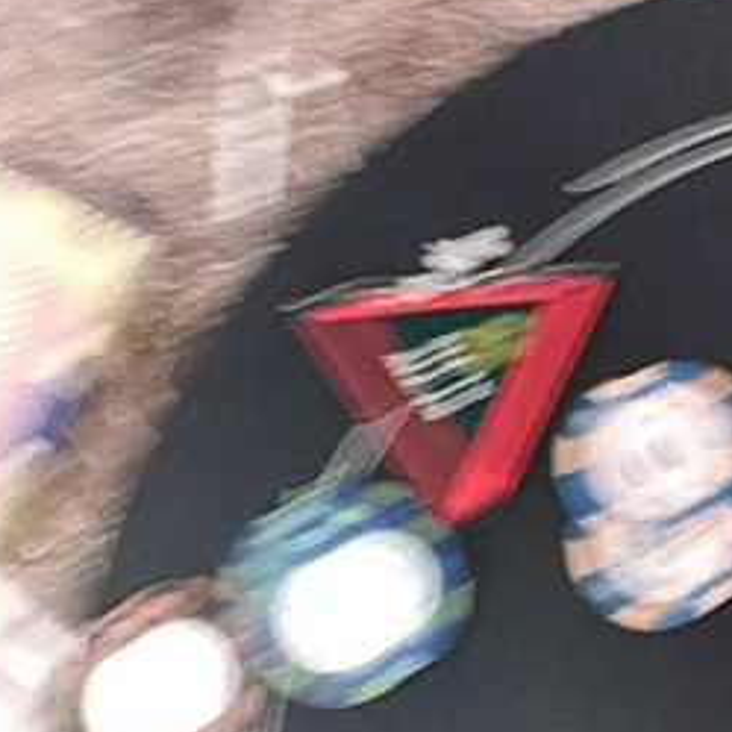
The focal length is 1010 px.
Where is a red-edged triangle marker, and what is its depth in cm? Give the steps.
Location: (474, 354)
Opposite edges: (453, 288), (477, 516)
Size in pixels = √((477 - 453)² + (516 - 288)²) = 229 px
Actual size ≈ 5.5 cm
Depth = focal length × actual size / size in pixels = 1010 × 5.5 / 229 = 24.3 cm
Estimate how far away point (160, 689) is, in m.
0.222
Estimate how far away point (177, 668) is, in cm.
22.3
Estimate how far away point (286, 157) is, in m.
0.257
